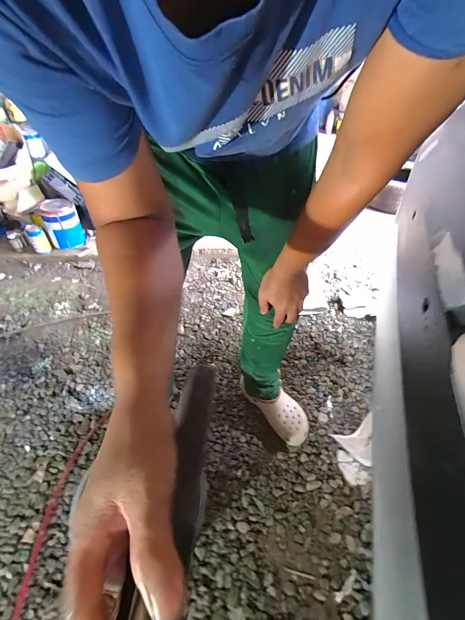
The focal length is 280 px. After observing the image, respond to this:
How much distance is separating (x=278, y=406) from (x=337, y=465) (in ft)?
0.785

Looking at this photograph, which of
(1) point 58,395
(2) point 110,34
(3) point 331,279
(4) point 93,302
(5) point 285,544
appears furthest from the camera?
(3) point 331,279

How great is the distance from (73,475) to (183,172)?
85.6 cm

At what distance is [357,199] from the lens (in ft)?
1.074

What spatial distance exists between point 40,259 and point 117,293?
4.975 feet

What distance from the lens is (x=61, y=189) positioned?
1516 millimetres

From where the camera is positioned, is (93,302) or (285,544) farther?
(93,302)

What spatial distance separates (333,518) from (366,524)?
0.085 meters

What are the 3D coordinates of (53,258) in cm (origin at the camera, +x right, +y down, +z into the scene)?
(-95.0, -27.2, 150.3)

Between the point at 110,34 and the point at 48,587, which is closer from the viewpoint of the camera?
the point at 110,34

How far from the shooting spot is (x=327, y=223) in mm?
378

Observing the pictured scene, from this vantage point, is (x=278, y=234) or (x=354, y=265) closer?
(x=278, y=234)

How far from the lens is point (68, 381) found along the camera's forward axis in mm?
1004

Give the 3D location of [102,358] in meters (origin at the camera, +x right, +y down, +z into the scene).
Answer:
(-0.502, 0.186, 1.096)

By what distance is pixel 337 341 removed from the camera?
1.204 meters

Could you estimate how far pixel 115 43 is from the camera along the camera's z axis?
0.597 feet

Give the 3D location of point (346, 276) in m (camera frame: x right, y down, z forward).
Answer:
(0.634, -0.188, 1.572)

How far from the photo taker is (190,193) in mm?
532

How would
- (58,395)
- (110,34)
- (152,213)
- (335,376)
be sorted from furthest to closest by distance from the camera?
(335,376) → (58,395) → (152,213) → (110,34)

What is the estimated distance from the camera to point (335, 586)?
0.661m

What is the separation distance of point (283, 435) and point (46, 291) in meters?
1.245

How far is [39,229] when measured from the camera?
1438 mm

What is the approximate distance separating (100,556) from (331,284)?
148.6cm
